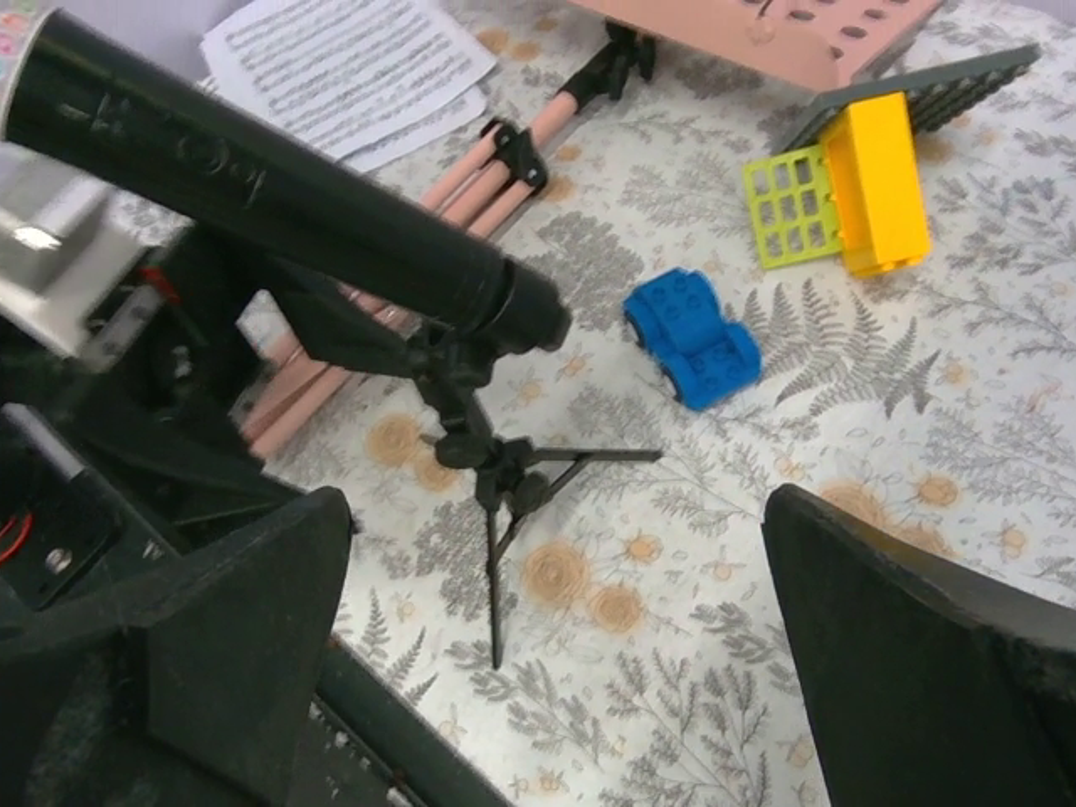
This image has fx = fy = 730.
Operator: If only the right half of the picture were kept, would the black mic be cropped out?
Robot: yes
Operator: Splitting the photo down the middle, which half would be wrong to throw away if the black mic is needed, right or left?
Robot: left
